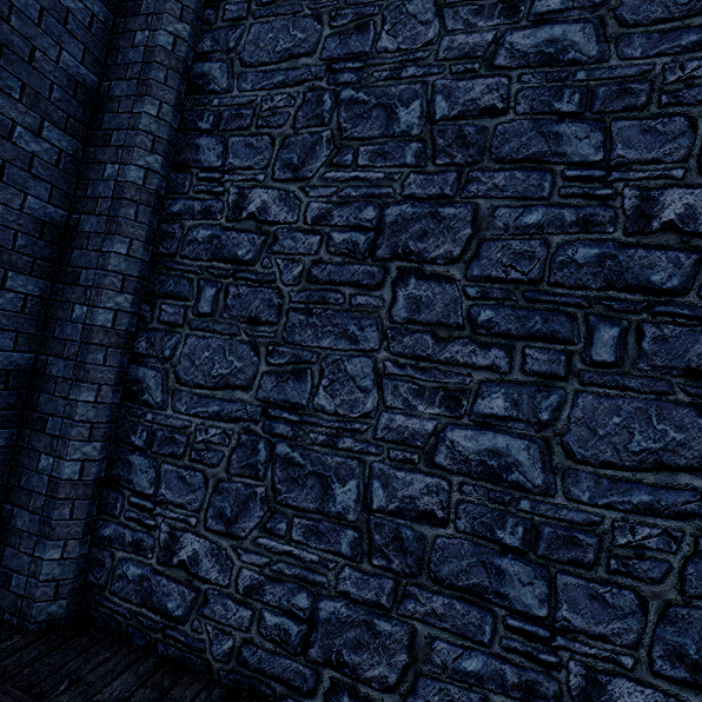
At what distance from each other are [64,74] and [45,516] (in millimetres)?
4326

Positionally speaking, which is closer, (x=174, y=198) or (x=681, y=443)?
(x=681, y=443)

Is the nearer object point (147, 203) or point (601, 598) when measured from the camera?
point (601, 598)

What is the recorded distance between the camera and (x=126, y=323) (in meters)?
3.85

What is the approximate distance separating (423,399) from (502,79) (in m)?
2.84

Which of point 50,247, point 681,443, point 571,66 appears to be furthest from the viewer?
point 50,247

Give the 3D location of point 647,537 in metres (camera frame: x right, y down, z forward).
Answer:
(2.04, 1.28, 2.59)

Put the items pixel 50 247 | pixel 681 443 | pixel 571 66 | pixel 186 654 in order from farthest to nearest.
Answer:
pixel 50 247 → pixel 186 654 → pixel 571 66 → pixel 681 443

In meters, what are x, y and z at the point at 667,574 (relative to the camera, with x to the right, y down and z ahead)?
(2.13, 1.50, 2.54)

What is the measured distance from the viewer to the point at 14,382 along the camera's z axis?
372 cm

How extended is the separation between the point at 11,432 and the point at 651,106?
6.35m

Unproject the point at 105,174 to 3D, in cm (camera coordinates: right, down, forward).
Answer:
(-255, -183, 391)

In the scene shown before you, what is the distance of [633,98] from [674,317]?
1756 millimetres

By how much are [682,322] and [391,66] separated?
3283 millimetres

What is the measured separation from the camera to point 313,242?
11.6ft

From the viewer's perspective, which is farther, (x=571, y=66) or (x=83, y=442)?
(x=83, y=442)

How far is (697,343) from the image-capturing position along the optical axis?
263 cm

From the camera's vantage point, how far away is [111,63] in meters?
4.07

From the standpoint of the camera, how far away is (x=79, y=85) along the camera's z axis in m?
3.87

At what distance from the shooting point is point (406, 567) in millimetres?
3005

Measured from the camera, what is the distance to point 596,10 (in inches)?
120

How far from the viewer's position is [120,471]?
12.7 feet

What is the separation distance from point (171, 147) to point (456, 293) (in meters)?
3.44
